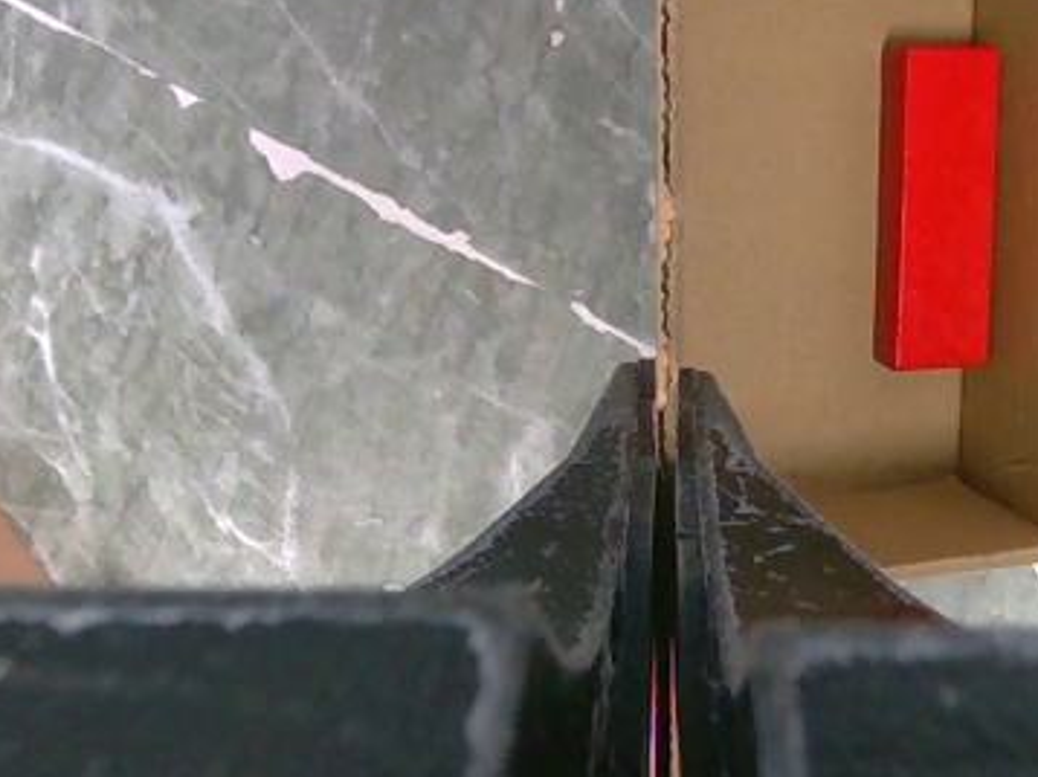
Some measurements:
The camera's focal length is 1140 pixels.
the red rectangular block at 937,140 overall length (inches)	3.4
width of the red rectangular block at 937,140 in scene (inches)	1.2
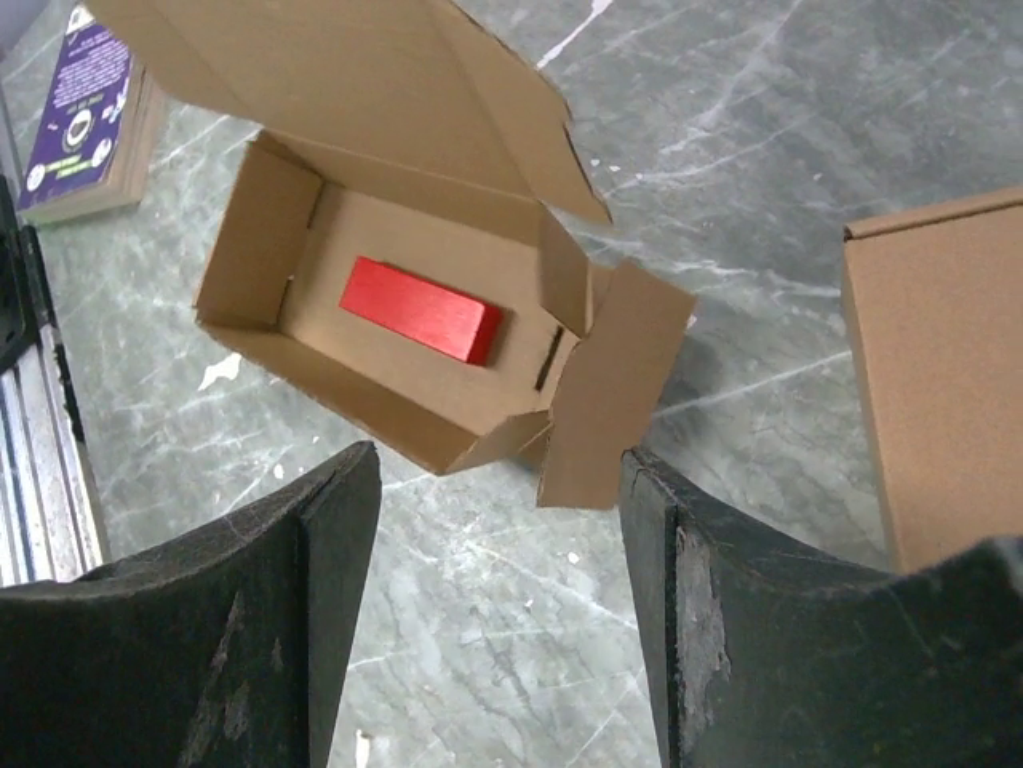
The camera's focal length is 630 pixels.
width of the red block at 435,316 in scene (inches)	1.1
